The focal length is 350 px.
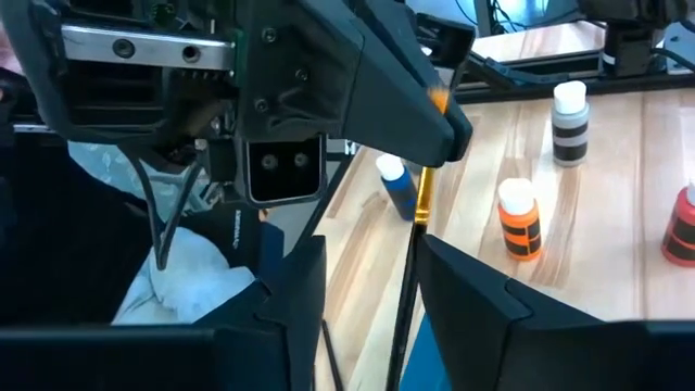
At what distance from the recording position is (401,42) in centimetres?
11.4

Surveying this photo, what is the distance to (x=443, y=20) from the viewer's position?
0.181 m

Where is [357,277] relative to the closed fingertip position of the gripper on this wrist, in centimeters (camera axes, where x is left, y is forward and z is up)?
(-0.5, 32.4, -8.6)

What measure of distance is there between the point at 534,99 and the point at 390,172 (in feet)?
0.860

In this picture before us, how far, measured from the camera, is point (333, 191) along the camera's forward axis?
55.1cm

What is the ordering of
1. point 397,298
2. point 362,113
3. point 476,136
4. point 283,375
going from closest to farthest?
point 283,375, point 362,113, point 397,298, point 476,136

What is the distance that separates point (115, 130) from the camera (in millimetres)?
122

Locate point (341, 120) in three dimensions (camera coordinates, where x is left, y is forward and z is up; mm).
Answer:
(1, 115, 23)

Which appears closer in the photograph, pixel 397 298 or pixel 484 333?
pixel 484 333

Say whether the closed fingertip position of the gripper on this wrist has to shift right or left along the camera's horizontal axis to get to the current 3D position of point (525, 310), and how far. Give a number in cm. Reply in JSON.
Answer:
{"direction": "right", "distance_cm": 2.1}

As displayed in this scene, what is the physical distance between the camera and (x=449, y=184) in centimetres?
46.6

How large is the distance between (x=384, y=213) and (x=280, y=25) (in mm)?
378

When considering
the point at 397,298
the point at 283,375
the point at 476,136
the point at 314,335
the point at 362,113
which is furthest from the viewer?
the point at 476,136

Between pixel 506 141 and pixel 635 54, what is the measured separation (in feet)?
0.549

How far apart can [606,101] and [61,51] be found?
540 millimetres

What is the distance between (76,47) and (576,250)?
1.325 feet

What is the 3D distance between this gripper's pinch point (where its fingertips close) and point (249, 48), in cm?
8.0

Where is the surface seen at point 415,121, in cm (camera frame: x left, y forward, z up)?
(-1.9, 9.7, 1.9)

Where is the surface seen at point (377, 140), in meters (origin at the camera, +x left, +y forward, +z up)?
(-0.010, 0.107, 0.016)

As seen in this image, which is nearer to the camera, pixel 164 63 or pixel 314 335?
pixel 314 335

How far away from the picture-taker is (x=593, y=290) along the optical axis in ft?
1.039

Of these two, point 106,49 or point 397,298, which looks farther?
point 397,298

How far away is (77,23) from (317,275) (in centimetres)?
10.5

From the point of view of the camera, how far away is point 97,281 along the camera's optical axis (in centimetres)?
76.2

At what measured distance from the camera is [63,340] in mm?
34

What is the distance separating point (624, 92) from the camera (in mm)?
438

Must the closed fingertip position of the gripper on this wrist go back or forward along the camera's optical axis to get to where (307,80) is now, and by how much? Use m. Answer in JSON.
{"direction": "forward", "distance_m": 0.021}
